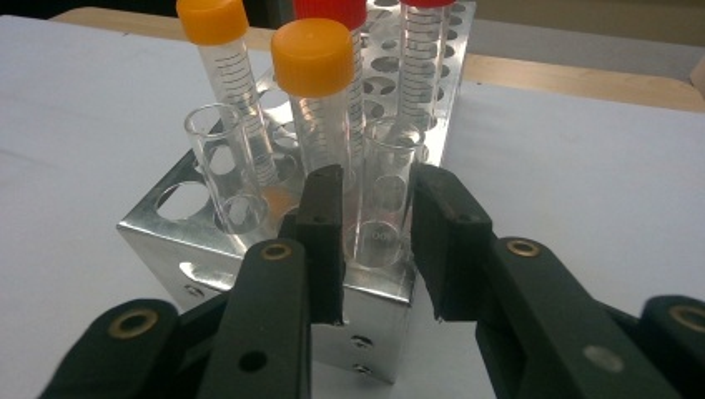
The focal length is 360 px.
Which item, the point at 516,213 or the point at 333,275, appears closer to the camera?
the point at 333,275

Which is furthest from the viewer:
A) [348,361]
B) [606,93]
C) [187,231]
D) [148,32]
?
[148,32]

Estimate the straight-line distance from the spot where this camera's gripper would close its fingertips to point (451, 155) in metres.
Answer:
0.163

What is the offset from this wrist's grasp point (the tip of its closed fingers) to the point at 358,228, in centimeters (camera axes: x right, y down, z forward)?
(-0.7, 0.2, -1.1)

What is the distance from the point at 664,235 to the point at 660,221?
10 millimetres

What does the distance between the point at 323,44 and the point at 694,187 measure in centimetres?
27.1

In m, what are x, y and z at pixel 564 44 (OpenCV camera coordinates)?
(1.117, -0.817, 1.888)

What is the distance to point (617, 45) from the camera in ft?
6.116

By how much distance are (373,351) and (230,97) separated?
108mm

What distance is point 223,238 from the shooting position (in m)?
0.117

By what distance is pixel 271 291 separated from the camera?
0.061 meters

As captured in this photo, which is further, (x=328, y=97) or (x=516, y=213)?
(x=516, y=213)

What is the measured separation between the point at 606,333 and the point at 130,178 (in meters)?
0.275

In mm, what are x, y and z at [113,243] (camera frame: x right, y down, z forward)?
(-139, 26, 210)

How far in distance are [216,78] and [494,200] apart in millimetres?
175

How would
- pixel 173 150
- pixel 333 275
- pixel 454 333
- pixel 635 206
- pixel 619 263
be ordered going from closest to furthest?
pixel 333 275 → pixel 454 333 → pixel 619 263 → pixel 635 206 → pixel 173 150

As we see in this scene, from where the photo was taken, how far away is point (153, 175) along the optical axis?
0.249 m

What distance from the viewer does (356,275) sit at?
105 millimetres

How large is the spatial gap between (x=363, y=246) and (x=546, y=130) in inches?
9.11

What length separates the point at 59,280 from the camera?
7.62 inches

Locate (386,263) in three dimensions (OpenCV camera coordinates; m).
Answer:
(0.010, 0.019, 0.107)

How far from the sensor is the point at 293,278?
0.211ft

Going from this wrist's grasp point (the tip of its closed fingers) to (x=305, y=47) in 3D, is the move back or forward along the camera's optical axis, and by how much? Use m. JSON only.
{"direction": "back", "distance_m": 0.026}

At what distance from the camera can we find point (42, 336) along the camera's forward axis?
172 millimetres

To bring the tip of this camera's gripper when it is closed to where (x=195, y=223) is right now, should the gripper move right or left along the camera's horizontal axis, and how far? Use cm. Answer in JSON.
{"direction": "left", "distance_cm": 6.2}

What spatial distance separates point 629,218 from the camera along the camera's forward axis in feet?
0.704

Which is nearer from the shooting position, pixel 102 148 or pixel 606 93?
pixel 102 148
